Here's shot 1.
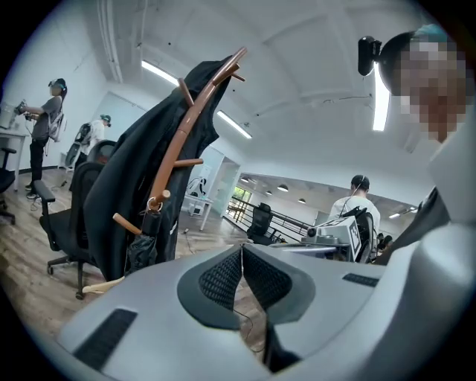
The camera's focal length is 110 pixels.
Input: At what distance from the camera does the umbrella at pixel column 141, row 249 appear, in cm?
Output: 19 centimeters.
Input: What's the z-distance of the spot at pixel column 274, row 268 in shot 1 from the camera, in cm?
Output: 6 centimeters.
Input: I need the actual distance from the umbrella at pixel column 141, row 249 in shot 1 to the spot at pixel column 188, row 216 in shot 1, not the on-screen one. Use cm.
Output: 342 centimeters.
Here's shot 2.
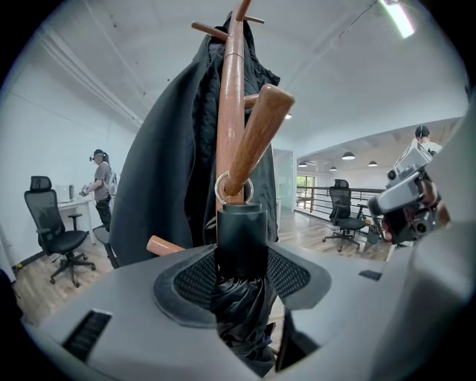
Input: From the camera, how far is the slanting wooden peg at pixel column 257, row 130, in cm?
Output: 7 centimeters.
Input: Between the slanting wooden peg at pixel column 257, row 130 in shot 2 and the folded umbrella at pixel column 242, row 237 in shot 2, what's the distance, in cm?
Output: 8 centimeters.
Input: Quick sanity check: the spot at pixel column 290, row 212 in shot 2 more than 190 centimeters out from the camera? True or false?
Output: True.
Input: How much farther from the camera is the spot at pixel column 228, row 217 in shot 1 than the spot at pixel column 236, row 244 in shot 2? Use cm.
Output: 453 centimeters.
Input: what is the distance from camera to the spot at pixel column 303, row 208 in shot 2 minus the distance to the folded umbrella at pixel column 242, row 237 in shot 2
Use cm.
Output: 375 centimeters.
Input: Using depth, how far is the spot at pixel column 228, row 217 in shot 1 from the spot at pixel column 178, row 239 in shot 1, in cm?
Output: 288 centimeters.
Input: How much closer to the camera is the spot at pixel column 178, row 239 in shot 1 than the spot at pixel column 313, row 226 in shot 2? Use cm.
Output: 66 centimeters.
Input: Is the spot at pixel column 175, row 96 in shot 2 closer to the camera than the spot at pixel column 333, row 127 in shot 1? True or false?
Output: True.
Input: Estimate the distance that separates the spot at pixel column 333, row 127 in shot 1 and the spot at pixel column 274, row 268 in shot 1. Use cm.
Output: 375 centimeters.
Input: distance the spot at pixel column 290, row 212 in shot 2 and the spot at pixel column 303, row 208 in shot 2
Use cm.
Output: 48 centimeters.
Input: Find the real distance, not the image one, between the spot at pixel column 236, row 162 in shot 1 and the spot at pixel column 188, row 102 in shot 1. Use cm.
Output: 455 centimeters.
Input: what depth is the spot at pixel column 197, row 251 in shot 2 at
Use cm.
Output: 9 centimeters.
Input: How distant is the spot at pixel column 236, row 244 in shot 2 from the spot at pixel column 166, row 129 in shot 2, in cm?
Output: 18 centimeters.
